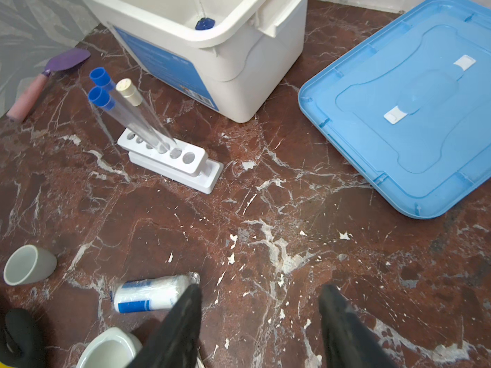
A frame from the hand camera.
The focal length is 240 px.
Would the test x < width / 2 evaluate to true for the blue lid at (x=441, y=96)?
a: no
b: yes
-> a
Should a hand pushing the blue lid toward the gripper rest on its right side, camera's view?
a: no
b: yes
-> b
